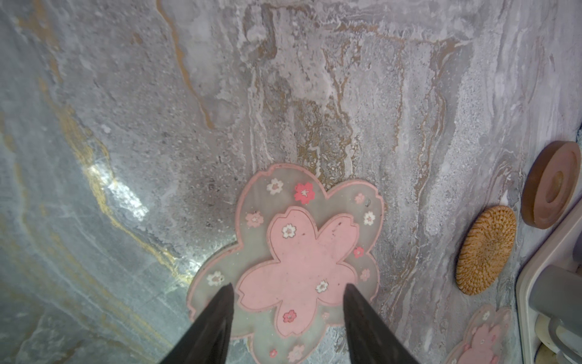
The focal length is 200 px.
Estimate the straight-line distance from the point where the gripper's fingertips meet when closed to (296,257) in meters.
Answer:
0.054

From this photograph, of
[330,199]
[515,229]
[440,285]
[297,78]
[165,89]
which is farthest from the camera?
[515,229]

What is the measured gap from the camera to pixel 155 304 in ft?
0.393

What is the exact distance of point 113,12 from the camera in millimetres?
89

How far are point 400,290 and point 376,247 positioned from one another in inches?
2.52

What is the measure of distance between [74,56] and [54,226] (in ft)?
0.239

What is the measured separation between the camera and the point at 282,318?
0.155 m

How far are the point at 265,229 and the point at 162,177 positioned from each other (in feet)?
0.218

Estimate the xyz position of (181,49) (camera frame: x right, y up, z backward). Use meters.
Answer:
(-0.052, 0.059, -0.100)

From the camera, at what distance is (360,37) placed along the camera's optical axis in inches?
5.24

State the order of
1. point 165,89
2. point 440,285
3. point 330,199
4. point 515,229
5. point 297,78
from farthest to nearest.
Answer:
1. point 515,229
2. point 440,285
3. point 330,199
4. point 297,78
5. point 165,89

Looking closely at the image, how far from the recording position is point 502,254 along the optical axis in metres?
0.257

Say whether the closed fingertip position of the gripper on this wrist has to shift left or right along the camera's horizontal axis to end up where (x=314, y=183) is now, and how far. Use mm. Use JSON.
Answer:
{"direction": "right", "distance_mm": 19}

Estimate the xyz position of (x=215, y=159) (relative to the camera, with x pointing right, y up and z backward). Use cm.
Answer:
(-4.2, 1.0, -11.6)

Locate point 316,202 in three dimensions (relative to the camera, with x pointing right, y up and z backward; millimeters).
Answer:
(20, -16, -146)

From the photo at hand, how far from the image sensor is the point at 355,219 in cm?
16.2

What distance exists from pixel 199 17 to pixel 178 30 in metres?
0.012

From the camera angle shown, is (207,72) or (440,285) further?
(440,285)

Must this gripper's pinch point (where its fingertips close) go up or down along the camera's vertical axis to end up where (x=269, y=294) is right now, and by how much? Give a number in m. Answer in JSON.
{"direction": "down", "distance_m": 0.027}

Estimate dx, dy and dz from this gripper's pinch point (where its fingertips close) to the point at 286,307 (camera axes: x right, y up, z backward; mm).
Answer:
(-1, -40, -60)

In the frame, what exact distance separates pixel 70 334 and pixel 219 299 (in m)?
0.095

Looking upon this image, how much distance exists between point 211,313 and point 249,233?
59 millimetres

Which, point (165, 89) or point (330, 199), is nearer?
point (165, 89)

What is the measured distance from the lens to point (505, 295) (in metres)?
0.300

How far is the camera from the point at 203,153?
0.371ft

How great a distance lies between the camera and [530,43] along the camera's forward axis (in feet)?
0.657
